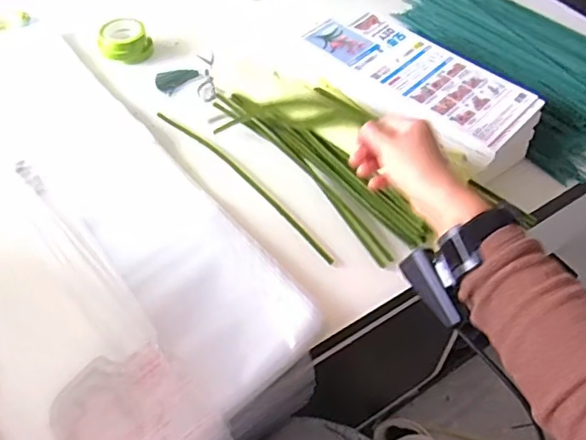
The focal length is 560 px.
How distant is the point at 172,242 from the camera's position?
1.864ft

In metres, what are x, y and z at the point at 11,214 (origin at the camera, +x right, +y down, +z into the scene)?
(-0.294, -0.006, 0.595)

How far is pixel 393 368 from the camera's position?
0.998 m

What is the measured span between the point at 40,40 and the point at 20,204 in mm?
322

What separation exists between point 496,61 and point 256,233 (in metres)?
0.429

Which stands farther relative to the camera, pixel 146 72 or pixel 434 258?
pixel 146 72

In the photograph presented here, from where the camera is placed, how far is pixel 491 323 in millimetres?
397

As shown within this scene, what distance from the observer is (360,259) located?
0.563m

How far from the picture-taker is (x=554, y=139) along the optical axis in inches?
25.98

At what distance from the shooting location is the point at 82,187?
2.032 feet

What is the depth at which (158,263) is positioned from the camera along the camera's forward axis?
1.814ft

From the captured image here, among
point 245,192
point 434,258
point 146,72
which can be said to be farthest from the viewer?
point 146,72

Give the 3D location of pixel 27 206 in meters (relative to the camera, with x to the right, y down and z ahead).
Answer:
(-0.281, -0.014, 0.601)

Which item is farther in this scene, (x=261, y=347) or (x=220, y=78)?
(x=220, y=78)

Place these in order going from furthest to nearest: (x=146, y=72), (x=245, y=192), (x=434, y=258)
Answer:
(x=146, y=72), (x=245, y=192), (x=434, y=258)

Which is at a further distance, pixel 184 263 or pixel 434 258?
pixel 184 263

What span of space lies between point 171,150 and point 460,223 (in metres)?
0.377

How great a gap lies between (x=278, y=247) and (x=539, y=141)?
1.117ft

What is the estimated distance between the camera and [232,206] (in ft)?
1.984

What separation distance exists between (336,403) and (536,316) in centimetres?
72.0

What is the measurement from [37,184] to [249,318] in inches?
11.48

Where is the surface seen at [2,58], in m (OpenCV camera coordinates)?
(-0.400, -0.222, 0.783)

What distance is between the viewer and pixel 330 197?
23.91 inches
